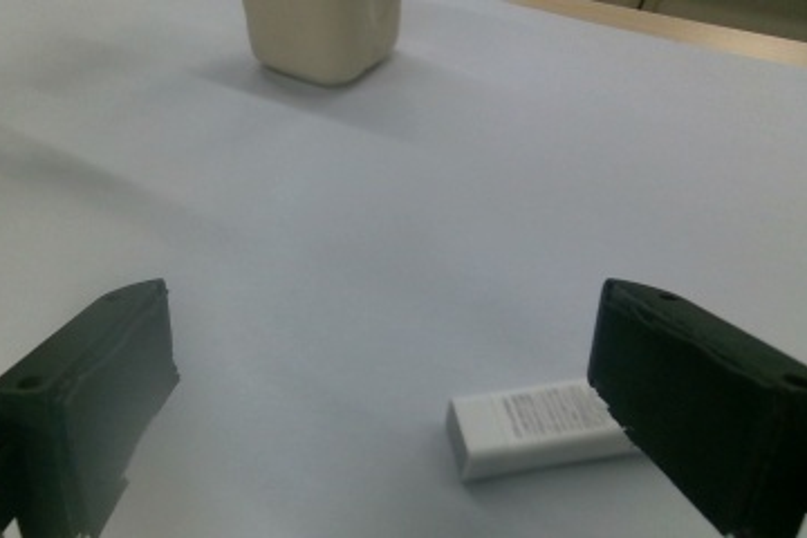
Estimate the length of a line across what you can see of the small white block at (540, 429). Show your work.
True span ~ 2.3 cm
Edge pixels: (533, 386), (547, 466)
Apparent span = sqrt((547 - 533)**2 + (466 - 386)**2) = 81 px
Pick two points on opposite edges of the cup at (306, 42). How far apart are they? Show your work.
True span ~ 9.3 cm
Edge pixels: (249, 42), (395, 42)
Apparent span = 395 - 249 = 146 px
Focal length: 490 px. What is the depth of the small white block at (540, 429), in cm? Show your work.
Depth = focal length * true span / apparent span = 490 * 2.3 / 81 = 13.9 cm
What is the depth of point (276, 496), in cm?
14.6
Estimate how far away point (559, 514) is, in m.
0.141
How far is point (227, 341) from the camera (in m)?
0.183
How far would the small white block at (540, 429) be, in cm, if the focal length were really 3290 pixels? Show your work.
Depth = focal length * true span / apparent span = 3290 * 2.3 / 81 = 93.4 cm
